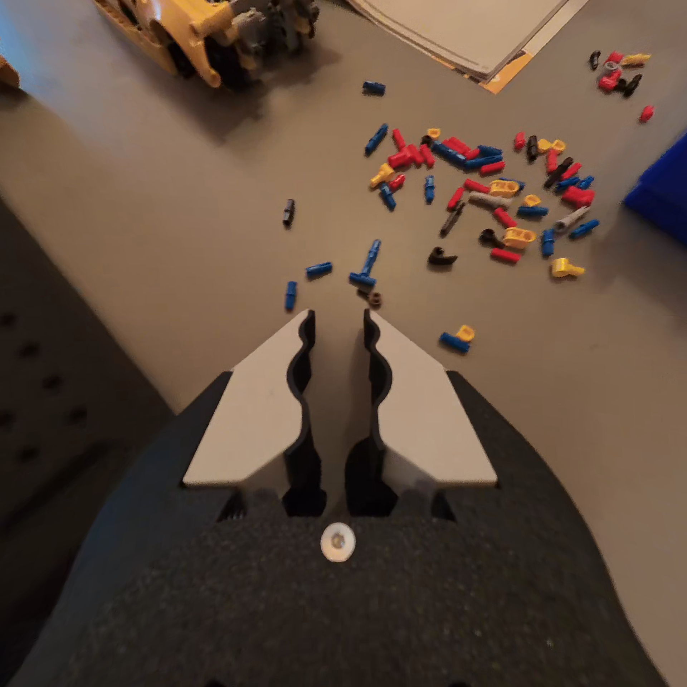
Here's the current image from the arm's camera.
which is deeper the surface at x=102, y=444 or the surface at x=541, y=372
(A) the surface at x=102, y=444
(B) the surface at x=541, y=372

(B) the surface at x=541, y=372

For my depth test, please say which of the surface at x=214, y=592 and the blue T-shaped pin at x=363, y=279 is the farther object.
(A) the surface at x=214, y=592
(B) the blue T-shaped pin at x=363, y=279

(B) the blue T-shaped pin at x=363, y=279

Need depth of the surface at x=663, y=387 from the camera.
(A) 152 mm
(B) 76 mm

(A) 152 mm

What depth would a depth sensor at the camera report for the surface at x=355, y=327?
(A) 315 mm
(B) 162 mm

(B) 162 mm

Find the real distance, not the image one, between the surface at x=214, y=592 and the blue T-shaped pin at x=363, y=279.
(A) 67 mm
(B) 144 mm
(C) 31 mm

(B) 144 mm

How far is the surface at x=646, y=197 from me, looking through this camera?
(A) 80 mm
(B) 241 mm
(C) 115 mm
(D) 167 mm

(D) 167 mm

